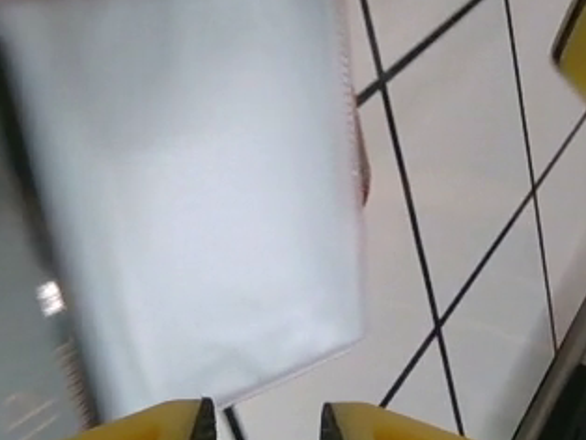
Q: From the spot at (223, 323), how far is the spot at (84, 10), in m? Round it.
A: 0.07 m
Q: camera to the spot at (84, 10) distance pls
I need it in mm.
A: 122 mm
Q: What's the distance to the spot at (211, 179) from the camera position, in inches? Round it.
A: 6 in
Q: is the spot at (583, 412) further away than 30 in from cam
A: no
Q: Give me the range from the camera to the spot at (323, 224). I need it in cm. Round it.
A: 16 cm
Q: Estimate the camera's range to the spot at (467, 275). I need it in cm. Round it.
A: 30 cm
